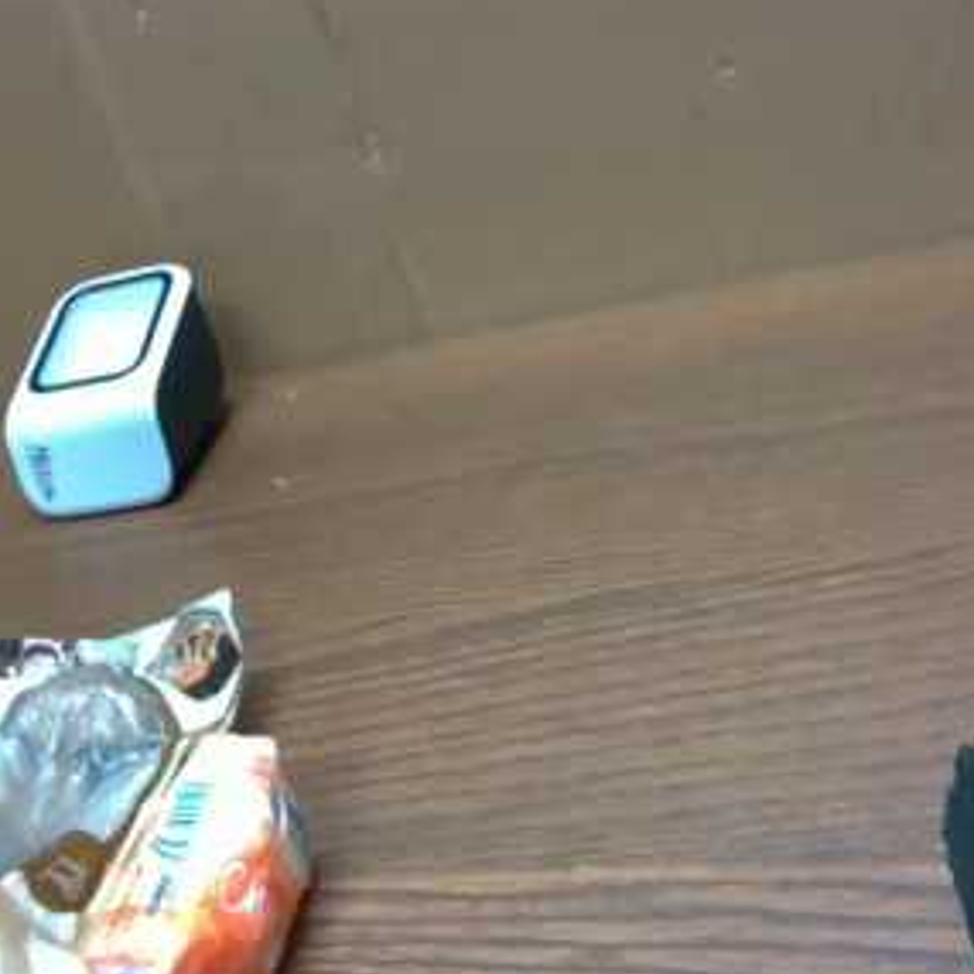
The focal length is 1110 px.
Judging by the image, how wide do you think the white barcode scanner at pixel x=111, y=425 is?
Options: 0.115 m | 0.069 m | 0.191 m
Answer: 0.115 m
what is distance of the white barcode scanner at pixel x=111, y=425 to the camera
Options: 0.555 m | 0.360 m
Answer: 0.555 m
